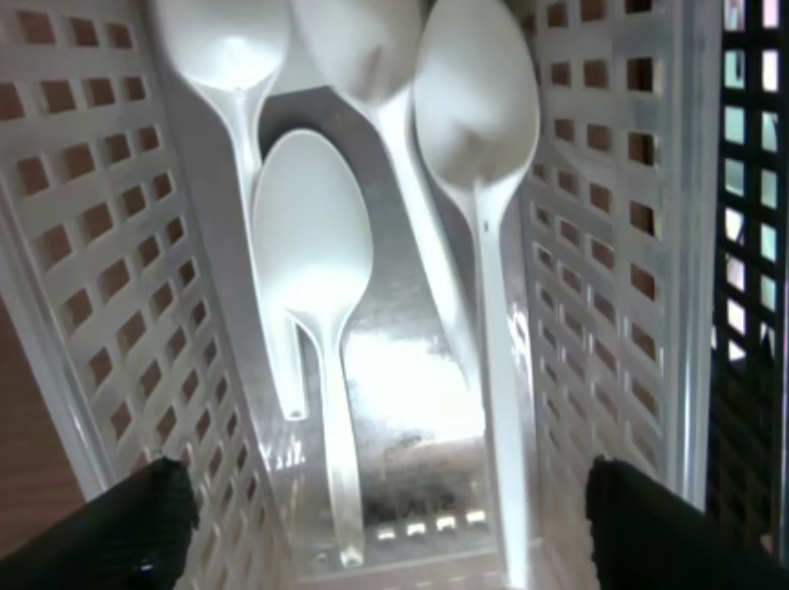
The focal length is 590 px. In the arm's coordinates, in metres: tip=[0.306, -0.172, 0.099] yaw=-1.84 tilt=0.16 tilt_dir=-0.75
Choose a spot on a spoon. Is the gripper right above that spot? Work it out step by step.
Spoon: at (312, 224)
Where the gripper would land: (358, 290)
Offset right in the image ≈ -0.013 m
Offset up in the image ≈ 0.021 m
Image right, in the arm's axes = (cos(yaw), sin(yaw)) = (cos(-1.84), sin(-1.84)) = (-0.266, -0.964)
Image up, in the arm's axes = (-sin(yaw), cos(yaw)) = (0.964, -0.266)
Move = offset right * image right + offset up * image up = -0.013 * (-0.266, -0.964) + 0.021 * (0.964, -0.266) = (0.024, 0.007) m
New position = tip + move = (0.306, -0.172) + (0.024, 0.007) = (0.330, -0.165) m
Length of the move = sqrt(0.024^2 + 0.007^2) = 0.025 m
Lined up (within 0.02 m)? 0.025 >= 0.02, so no
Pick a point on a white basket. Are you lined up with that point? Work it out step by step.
White basket: at (33, 119)
Where the gripper would land: (358, 290)
Offset right in the image ≈ -0.062 m
Offset up in the image ≈ 0.056 m
Image right, in the arm's axes = (cos(yaw), sin(yaw)) = (cos(-1.84), sin(-1.84)) = (-0.266, -0.964)
Image up, in the arm's axes = (-sin(yaw), cos(yaw)) = (0.964, -0.266)
Move = offset right * image right + offset up * image up = -0.062 * (-0.266, -0.964) + 0.056 * (0.964, -0.266) = (0.070, 0.045) m
New position = tip + move = (0.306, -0.172) + (0.070, 0.045) = (0.376, -0.127) m
Length of the move = sqrt(0.070^2 + 0.045^2) = 0.083 m
Lined up (within 0.02 m)? 0.083 >= 0.02, so no
